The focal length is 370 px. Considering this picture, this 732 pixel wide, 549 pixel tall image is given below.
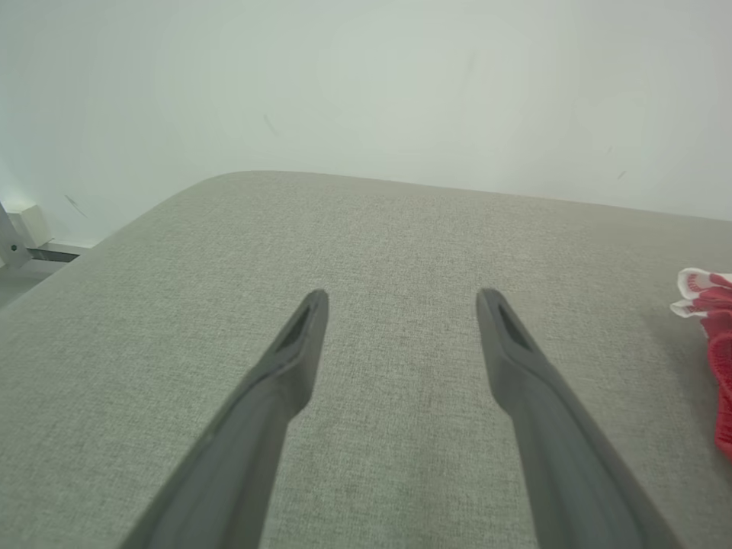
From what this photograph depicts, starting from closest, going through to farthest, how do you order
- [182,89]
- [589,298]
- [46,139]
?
[589,298] < [182,89] < [46,139]

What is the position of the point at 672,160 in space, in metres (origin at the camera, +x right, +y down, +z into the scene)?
(0.493, -0.186, 0.546)

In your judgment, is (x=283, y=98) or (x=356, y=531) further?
(x=283, y=98)

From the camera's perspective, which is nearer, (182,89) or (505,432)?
(505,432)

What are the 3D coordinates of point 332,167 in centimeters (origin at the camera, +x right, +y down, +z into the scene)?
(-5.8, -19.0, 66.7)

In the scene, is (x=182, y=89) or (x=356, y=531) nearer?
(x=356, y=531)

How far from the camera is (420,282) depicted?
27.4 cm

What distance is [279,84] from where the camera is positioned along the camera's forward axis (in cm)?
61.3

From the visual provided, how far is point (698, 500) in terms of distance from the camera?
151 millimetres

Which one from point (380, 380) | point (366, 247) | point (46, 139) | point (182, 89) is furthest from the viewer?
point (46, 139)

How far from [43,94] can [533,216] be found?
34.46 inches

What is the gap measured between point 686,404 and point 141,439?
0.973 ft

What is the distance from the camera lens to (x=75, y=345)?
0.797ft

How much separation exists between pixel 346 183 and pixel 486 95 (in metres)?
0.285

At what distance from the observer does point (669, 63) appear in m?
0.487

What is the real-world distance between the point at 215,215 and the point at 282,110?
326 mm

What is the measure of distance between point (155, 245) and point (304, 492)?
272 mm

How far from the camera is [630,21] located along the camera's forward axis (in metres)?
0.476

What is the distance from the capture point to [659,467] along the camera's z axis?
16.3 centimetres

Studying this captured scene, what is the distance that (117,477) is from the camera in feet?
0.569

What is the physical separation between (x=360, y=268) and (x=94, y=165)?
0.735 metres

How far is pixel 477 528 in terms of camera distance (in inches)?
6.03

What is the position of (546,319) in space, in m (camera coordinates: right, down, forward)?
(0.122, 0.031, 0.239)
